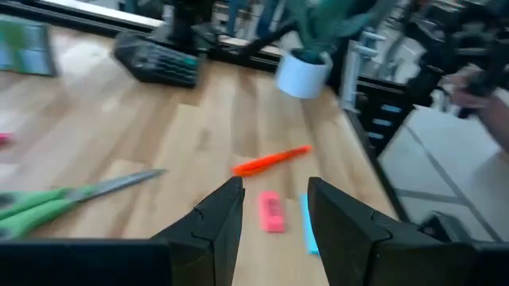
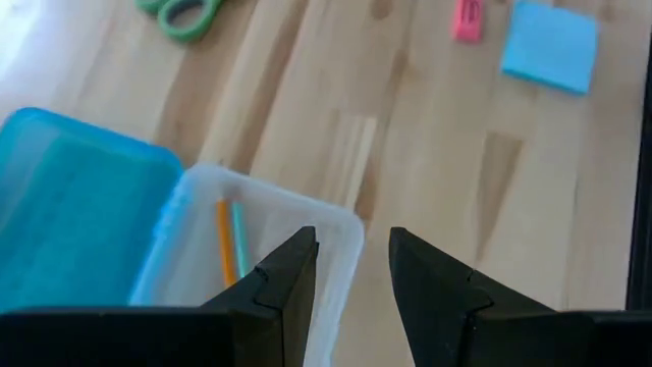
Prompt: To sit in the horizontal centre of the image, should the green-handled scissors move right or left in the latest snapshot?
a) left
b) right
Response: b

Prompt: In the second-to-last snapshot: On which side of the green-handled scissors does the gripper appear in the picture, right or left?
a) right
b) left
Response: a

